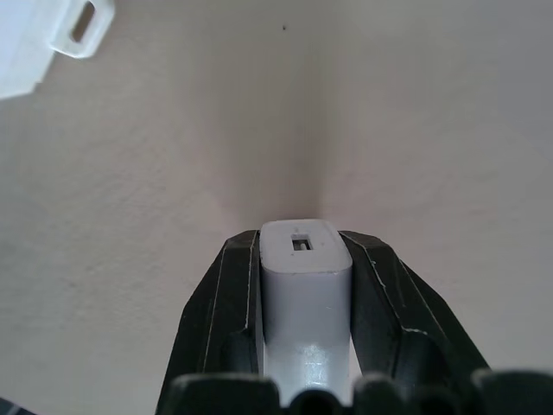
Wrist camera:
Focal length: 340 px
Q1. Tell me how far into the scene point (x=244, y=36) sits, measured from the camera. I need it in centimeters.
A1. 9.4 cm

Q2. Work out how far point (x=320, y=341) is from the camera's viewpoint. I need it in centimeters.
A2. 8.1 cm

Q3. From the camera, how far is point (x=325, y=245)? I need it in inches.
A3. 3.4 in

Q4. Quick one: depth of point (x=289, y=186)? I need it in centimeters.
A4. 11.0 cm

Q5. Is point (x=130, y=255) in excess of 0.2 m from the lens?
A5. nope

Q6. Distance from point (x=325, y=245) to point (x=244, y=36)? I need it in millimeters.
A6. 61 mm

